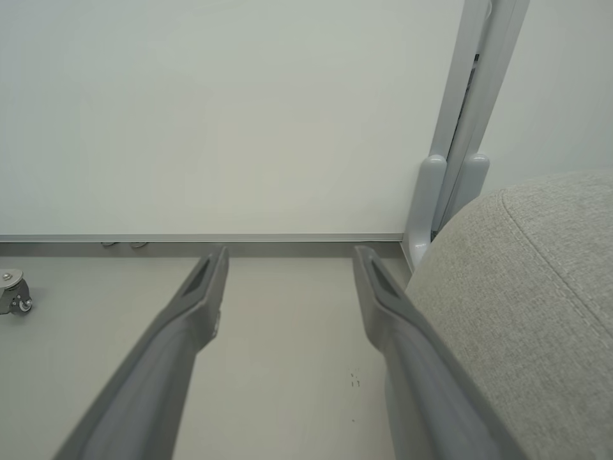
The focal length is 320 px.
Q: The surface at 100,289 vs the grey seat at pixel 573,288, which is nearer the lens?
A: The grey seat at pixel 573,288 is closest.
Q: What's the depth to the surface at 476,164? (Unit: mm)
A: Maybe 518 mm.
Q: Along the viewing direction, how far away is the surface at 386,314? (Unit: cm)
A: Approximately 8.4 cm.
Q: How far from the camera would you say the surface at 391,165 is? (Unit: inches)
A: Maybe 20.7 in.
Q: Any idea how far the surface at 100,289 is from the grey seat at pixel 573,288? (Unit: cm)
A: Close to 69.1 cm.
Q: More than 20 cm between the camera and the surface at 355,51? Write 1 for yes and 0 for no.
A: 1
